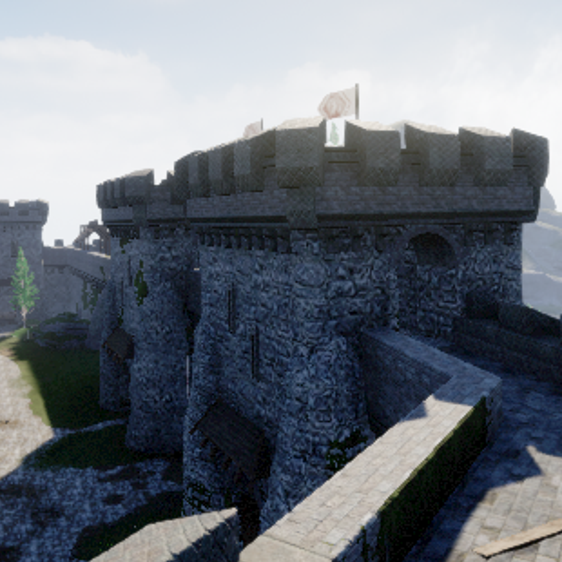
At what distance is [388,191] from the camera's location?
19.5 meters

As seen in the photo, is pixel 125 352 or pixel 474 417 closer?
pixel 474 417

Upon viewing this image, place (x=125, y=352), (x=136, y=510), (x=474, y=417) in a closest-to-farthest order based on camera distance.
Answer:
(x=474, y=417)
(x=136, y=510)
(x=125, y=352)

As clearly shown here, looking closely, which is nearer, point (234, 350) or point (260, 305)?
point (260, 305)

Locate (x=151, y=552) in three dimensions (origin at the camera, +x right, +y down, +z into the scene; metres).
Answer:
(-1.18, 2.39, 5.40)

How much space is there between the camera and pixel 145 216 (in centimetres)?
3554

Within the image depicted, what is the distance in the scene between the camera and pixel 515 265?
76.6 feet

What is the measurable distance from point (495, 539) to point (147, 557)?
6175 mm

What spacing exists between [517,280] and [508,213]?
281cm

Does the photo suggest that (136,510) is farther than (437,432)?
Yes

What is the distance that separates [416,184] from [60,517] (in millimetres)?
22866

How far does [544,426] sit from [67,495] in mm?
25123

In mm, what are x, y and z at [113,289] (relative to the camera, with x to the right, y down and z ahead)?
(-12976, 479, 43901)

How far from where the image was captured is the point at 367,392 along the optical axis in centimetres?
2000

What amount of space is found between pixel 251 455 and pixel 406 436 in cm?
1221

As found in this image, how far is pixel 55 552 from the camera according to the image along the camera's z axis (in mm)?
25765

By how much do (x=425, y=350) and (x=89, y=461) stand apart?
83.0 ft

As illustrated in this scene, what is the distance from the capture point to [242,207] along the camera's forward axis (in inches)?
849

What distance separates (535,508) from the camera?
1035 cm

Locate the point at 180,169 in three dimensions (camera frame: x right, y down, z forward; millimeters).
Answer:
(-4785, -5312, 26544)

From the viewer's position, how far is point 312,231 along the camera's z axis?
18.9 meters

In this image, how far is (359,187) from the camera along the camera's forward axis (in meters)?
19.0

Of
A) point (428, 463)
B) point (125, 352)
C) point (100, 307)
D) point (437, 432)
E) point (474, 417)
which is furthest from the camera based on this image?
point (100, 307)
